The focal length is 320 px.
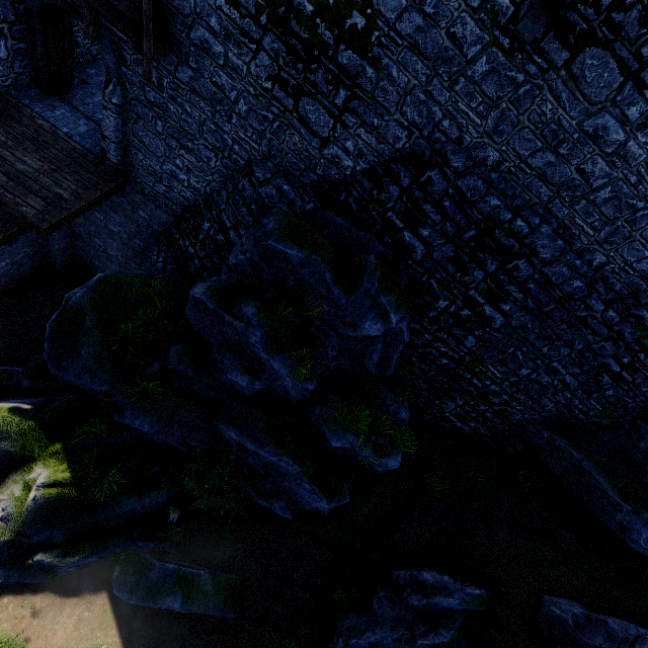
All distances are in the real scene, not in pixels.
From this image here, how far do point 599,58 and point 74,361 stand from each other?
12772mm

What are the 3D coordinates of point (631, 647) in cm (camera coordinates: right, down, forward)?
(644, 678, 679)

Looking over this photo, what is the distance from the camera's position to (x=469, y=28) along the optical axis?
17.8 feet

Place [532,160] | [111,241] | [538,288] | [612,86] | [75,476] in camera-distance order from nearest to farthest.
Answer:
[612,86]
[532,160]
[538,288]
[75,476]
[111,241]

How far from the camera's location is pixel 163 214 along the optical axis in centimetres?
1050

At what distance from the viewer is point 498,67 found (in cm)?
565

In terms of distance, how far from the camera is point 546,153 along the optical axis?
630cm

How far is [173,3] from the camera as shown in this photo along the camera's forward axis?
21.2 ft

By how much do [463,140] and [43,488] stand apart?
42.2 feet

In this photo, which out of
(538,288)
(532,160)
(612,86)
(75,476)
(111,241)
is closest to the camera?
(612,86)

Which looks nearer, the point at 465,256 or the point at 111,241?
the point at 465,256

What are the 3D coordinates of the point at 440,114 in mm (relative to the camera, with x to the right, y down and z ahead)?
(2307, -4124, 6391)

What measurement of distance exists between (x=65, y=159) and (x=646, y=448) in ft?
60.5

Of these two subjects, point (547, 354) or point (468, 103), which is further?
point (547, 354)

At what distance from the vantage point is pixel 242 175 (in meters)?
8.62

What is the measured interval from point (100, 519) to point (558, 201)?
1391cm

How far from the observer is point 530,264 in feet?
24.8

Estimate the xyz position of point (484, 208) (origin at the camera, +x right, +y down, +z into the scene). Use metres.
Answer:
(3.48, -2.51, 7.03)

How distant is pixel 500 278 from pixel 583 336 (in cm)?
287

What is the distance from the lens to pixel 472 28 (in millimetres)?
5414

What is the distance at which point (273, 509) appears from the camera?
938 centimetres

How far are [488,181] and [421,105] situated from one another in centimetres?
207

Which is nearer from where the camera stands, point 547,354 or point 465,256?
point 465,256
